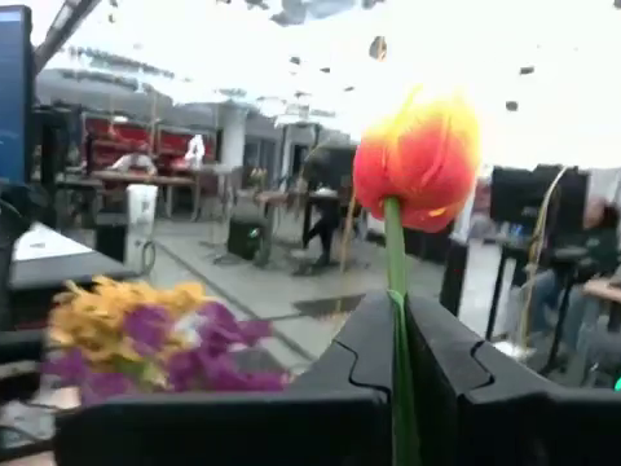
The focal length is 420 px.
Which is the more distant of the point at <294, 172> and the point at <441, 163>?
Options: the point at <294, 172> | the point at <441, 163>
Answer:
the point at <294, 172>
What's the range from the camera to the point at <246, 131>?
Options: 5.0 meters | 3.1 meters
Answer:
5.0 meters
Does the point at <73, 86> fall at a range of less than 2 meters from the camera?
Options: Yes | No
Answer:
No
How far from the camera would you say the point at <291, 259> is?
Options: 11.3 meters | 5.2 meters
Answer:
5.2 meters
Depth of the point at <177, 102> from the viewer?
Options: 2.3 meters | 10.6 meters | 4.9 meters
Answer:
4.9 meters
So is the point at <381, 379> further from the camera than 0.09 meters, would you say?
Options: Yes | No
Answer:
No
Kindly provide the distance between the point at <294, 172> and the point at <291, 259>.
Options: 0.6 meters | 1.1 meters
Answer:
1.1 meters
